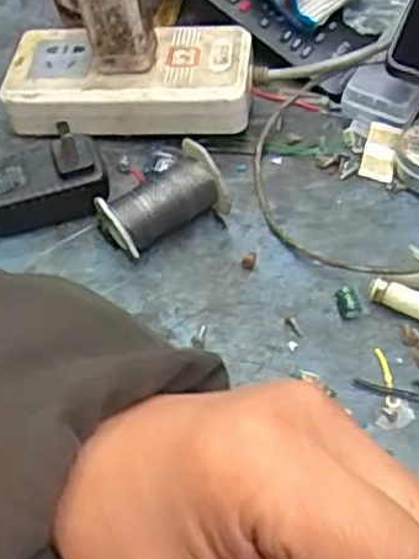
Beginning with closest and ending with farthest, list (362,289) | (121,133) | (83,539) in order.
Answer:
(83,539)
(362,289)
(121,133)

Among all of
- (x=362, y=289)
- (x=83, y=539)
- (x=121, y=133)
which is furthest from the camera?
(x=121, y=133)

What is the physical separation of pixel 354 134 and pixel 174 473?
12.61 inches

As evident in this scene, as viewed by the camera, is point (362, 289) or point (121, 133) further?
point (121, 133)

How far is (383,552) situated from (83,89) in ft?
1.130

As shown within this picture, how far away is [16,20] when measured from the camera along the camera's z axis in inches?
21.27

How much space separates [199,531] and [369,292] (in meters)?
0.227

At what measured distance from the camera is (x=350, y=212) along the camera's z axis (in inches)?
16.68

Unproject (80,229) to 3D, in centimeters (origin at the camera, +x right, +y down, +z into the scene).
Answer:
(-7.1, -2.7, 41.4)

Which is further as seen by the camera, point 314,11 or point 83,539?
point 314,11

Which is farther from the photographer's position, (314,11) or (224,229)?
(314,11)

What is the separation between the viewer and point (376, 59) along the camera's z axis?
443 mm

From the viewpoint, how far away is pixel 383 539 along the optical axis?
0.159m

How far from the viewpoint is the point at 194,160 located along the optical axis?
1.304 ft

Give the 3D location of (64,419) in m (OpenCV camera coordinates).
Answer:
(-0.040, 0.039, 0.203)

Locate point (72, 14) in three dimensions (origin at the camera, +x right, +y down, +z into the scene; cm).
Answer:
(-8.9, -17.2, 48.7)

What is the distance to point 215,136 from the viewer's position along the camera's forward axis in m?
0.447

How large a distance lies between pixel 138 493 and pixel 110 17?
0.302m

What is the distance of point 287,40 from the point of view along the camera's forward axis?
1.572ft

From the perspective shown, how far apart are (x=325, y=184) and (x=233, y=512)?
0.298 meters

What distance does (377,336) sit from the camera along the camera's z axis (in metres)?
0.371

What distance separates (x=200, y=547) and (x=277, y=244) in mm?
250

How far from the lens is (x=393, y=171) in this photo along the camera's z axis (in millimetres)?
432
